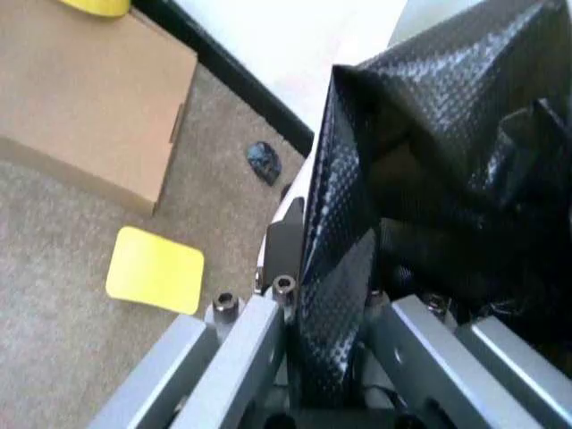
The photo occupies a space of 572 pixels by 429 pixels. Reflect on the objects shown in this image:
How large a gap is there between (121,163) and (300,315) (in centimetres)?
34.1

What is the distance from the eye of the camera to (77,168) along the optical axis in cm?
32.7

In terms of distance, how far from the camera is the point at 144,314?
379mm

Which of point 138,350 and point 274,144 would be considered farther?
point 274,144

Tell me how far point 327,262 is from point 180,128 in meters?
0.426

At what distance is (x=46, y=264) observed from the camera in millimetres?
337

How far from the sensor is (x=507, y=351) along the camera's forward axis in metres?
0.071

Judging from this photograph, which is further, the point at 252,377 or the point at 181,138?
the point at 181,138

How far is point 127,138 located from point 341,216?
355 mm

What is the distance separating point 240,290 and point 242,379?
0.400 meters

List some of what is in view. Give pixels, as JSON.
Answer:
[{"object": "garbage bag", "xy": [420, 151]}]

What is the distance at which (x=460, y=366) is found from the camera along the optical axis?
6.6 centimetres

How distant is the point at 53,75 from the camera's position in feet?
1.071

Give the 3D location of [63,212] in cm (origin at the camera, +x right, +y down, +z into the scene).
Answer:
(-27.8, -0.5, 35.5)

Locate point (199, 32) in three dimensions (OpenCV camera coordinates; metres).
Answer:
(-0.135, -0.217, 0.449)

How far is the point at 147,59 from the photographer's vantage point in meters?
0.387

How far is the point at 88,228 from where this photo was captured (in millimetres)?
365
